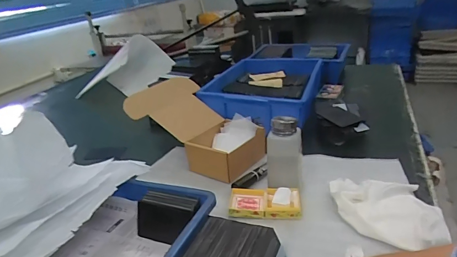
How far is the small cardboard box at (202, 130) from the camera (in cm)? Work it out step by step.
Edge pixels: (136, 92), (251, 167)
Physical size ≈ 27.8 cm
Apparent size = √((251 - 136)² + (167 - 92)²) = 137 px
Focal length ≈ 350 px
Depth = focal length · physical size / apparent size = 350 · 27.8 / 137 = 71.0 cm
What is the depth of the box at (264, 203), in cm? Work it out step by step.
Edge pixels: (229, 203), (301, 204)
Physical size ≈ 11.2 cm
Apparent size = √((301 - 229)² + (204 - 203)²) = 72 px
Depth = focal length · physical size / apparent size = 350 · 11.2 / 72 = 54.4 cm
